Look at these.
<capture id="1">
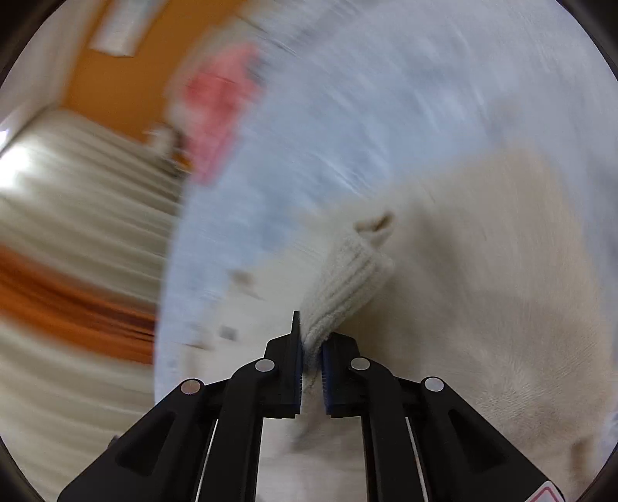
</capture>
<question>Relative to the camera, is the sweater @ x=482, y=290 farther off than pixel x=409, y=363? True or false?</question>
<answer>false</answer>
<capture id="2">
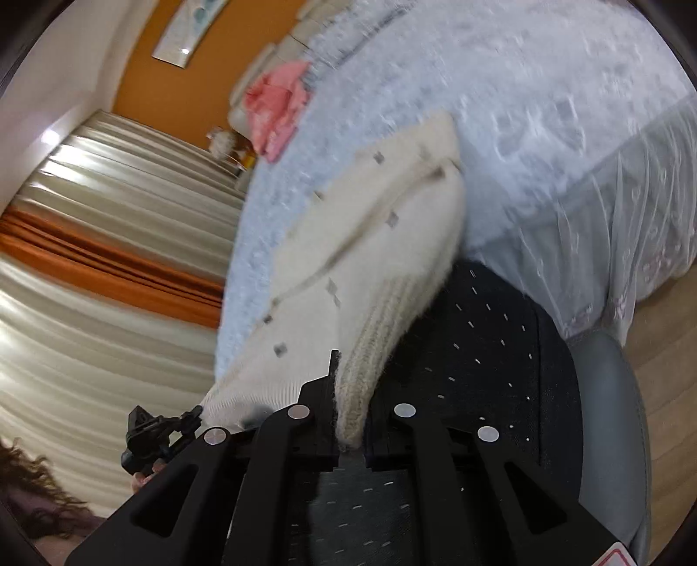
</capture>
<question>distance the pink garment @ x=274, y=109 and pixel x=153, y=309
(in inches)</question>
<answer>56.8in</answer>
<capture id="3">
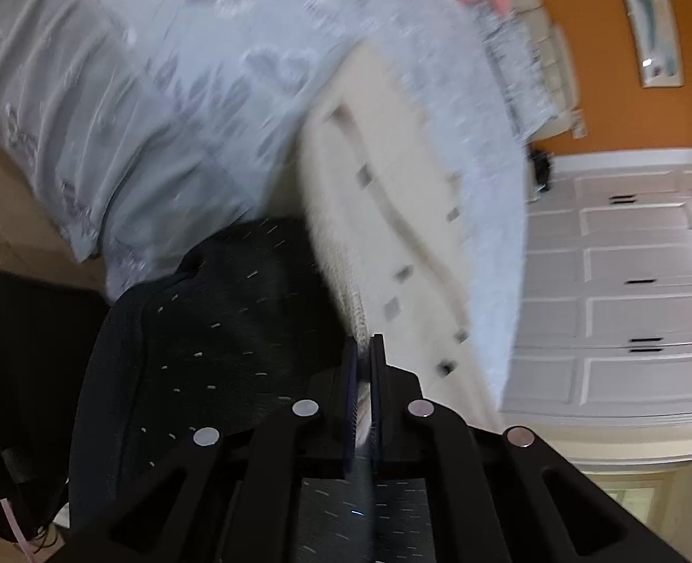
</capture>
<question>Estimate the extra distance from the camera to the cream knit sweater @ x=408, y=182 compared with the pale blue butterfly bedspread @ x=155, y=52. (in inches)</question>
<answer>5.5in</answer>
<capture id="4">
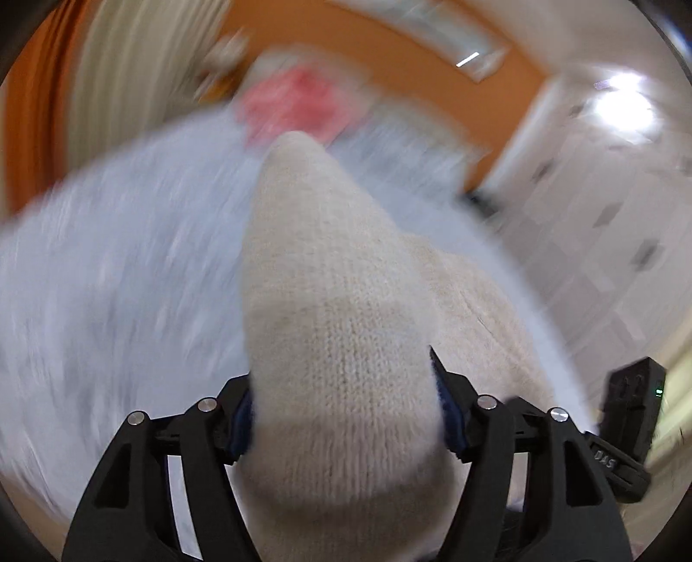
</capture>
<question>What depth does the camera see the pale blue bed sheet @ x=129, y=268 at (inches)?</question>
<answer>11.7in</answer>
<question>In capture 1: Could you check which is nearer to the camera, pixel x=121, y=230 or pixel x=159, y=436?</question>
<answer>pixel x=159, y=436</answer>
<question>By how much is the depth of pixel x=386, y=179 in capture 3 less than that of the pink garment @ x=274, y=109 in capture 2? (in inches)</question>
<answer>41.4in</answer>
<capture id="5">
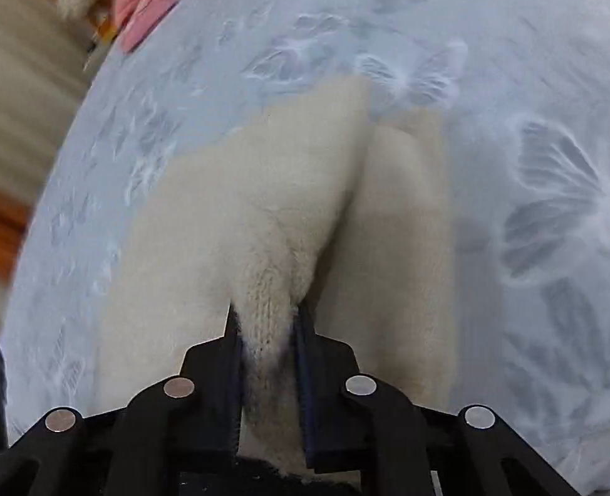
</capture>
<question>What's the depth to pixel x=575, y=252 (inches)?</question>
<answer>6.5in</answer>
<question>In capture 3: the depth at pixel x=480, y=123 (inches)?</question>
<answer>34.8in</answer>
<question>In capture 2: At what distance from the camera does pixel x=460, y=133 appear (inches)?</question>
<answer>13.4in</answer>
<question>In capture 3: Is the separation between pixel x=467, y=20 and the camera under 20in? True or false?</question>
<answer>false</answer>
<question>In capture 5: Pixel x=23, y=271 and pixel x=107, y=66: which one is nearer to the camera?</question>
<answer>pixel x=23, y=271</answer>
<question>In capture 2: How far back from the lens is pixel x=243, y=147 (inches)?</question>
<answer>83.7in</answer>
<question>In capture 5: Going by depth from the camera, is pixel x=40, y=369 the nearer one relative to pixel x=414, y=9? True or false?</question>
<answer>false</answer>
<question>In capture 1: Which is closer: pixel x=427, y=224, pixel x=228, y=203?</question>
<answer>pixel x=427, y=224</answer>
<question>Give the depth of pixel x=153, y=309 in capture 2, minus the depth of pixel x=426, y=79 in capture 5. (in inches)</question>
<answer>41.8in</answer>
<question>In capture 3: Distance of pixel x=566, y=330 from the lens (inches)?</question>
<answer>61.1in</answer>
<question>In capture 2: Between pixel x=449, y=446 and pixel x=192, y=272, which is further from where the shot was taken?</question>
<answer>pixel x=192, y=272</answer>
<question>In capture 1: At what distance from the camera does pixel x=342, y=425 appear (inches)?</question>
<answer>6.2in</answer>
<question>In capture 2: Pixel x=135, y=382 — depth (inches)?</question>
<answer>43.0in</answer>
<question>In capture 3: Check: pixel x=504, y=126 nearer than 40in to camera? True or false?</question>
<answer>false</answer>
